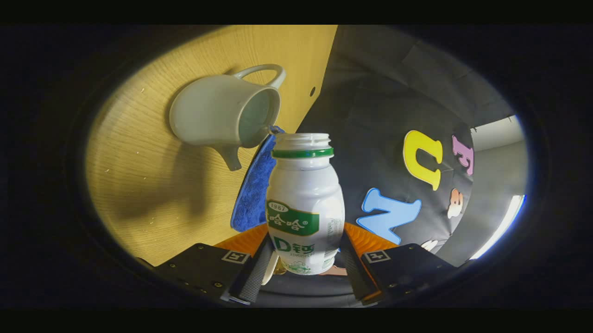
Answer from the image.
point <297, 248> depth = 9.7 centimetres.
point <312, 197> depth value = 8.6 centimetres.
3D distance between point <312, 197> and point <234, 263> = 7.1 centimetres.
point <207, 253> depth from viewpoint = 6.5 centimetres.
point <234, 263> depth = 6.2 centimetres.
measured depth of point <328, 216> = 8.8 centimetres.
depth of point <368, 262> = 6.1 centimetres.
